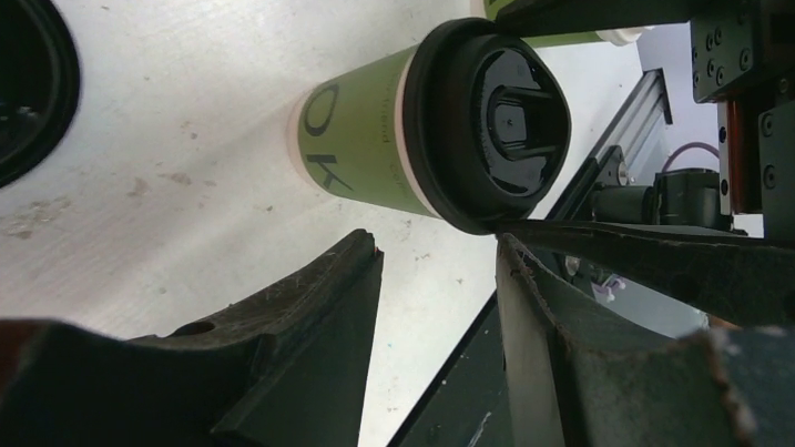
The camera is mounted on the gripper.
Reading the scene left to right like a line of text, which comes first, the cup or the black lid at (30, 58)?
The black lid

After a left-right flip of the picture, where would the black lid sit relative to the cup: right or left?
Right

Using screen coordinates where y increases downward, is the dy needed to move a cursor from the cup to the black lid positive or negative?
Negative

